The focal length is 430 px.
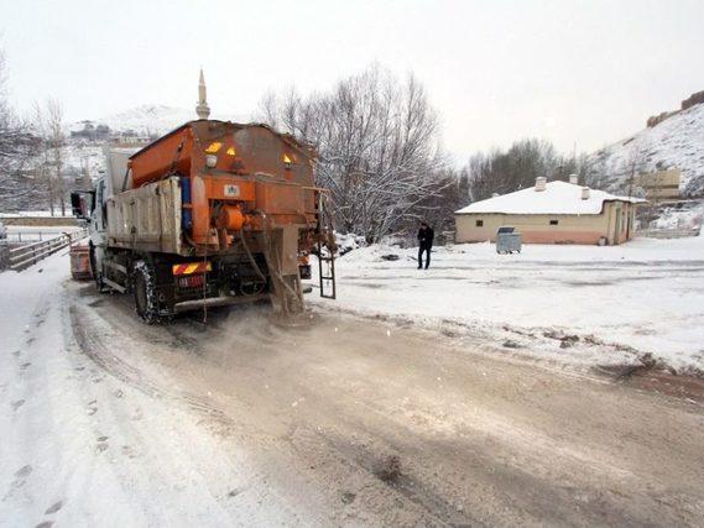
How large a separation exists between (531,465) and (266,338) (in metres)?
4.29

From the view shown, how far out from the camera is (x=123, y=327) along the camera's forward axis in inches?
295

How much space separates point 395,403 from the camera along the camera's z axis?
420cm

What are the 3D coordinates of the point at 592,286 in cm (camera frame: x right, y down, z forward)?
(638, 59, 1146)

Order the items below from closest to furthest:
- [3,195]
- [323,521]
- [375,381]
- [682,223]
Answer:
[323,521] → [375,381] → [3,195] → [682,223]

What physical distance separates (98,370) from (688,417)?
6.26 meters

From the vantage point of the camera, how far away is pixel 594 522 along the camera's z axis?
2.56 meters

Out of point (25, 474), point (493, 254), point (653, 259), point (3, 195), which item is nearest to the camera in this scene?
point (25, 474)

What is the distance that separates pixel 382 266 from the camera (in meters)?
16.9

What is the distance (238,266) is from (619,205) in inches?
1289

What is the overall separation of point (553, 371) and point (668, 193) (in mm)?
81716

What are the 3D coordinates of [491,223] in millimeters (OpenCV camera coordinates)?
(10638, -3111, 32860)

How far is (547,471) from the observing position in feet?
10.1

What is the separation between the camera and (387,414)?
13.1 ft

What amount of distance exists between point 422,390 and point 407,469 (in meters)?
1.43

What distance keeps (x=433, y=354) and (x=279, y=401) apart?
2.25 m

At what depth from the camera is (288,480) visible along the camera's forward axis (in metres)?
3.04

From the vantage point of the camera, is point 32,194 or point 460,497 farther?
point 32,194

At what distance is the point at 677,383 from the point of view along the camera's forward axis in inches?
181

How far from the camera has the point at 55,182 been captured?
51.9 meters

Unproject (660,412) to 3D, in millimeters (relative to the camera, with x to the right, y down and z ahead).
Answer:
(2826, 1361, 3952)

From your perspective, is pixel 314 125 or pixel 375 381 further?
pixel 314 125

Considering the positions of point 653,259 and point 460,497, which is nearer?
point 460,497
